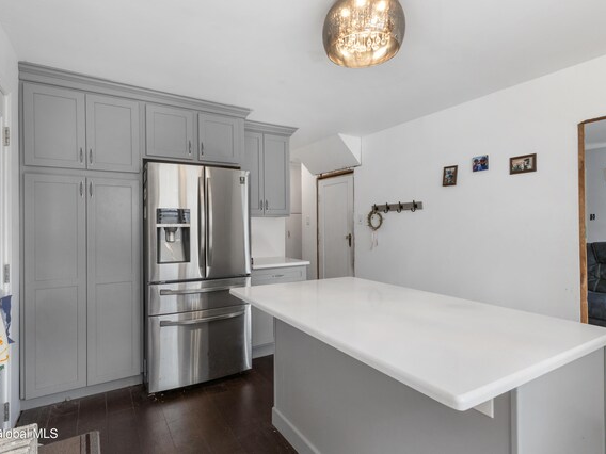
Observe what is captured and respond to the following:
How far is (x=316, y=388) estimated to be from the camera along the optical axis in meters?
1.74

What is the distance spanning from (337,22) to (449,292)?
2.70 m

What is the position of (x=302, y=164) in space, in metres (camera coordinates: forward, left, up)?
(5.67, 0.01, 1.05)

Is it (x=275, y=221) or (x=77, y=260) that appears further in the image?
(x=275, y=221)

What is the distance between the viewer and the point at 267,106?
10.4 feet

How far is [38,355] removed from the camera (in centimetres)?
230

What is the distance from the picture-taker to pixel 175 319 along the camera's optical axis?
260cm

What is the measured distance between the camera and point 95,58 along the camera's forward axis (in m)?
2.20

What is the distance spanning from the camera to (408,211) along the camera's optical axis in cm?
377

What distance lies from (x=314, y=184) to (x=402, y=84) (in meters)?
2.92

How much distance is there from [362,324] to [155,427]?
5.65 feet

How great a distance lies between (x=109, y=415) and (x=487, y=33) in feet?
11.4

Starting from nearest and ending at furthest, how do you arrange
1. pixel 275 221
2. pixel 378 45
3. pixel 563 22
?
pixel 378 45 < pixel 563 22 < pixel 275 221

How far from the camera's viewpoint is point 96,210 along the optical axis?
2.52 metres

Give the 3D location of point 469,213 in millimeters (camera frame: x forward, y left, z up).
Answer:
(3199, -1562, 125)

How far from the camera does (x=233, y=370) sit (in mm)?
2851

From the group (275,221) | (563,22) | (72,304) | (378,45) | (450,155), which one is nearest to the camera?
(378,45)

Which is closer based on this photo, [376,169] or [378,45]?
[378,45]

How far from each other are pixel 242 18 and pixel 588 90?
2.47 meters

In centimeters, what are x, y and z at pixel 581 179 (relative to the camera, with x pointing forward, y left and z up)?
(251, -203, 35)

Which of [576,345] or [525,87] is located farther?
[525,87]

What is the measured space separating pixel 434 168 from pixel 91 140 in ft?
10.3

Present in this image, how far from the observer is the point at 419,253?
3.64m
